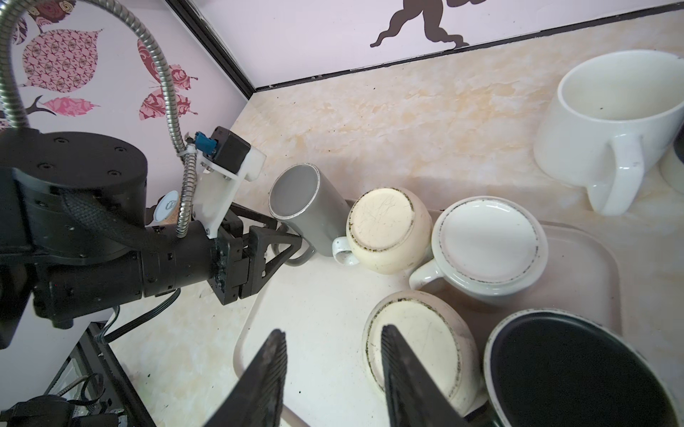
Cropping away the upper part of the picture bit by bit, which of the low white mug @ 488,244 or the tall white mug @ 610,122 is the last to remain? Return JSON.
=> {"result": "the low white mug"}
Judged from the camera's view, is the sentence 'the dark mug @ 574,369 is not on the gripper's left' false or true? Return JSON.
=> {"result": "true"}
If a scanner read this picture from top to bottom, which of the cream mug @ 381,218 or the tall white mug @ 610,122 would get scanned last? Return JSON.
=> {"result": "the cream mug"}
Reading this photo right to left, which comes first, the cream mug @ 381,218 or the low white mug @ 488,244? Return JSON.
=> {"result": "the low white mug"}
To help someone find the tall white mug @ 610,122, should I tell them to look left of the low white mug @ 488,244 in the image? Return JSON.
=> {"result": "no"}
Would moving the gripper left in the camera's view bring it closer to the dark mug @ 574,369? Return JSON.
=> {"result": "no"}
